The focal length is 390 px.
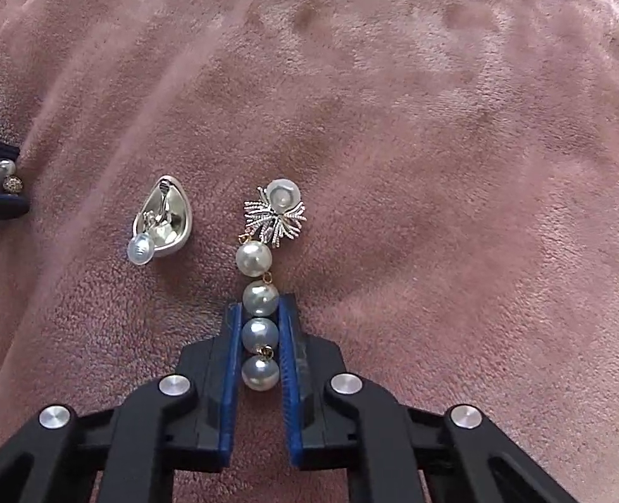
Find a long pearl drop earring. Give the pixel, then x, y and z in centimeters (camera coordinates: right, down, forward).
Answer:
(260,296), at (-1.5, 1.4, 11.7)

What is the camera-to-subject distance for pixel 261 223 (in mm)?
124

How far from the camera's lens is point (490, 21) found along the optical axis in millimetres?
142

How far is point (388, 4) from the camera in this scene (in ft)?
0.481

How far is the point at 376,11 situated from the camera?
0.145 m

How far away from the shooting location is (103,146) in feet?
0.419

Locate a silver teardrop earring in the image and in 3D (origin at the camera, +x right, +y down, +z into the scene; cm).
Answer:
[161, 224], at (-4.6, -0.8, 11.5)

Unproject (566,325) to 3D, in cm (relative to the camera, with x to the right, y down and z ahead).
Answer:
(8.5, 2.6, 10.7)

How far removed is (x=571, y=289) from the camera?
0.109 m

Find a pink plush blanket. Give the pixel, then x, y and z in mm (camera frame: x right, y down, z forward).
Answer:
(452, 105), at (57, -55, 137)

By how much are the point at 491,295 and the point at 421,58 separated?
96 mm

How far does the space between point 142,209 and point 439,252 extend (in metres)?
0.100

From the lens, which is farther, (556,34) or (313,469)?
(556,34)

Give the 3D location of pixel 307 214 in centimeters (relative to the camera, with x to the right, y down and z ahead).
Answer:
(-0.1, -1.2, 12.6)

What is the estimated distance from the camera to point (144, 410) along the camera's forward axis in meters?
0.067

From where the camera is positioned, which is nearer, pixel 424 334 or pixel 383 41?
pixel 424 334

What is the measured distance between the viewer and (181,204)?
118 millimetres

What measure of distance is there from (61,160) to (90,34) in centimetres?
6.4

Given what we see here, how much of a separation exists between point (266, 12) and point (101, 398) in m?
0.162

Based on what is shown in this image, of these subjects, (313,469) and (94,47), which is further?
(94,47)
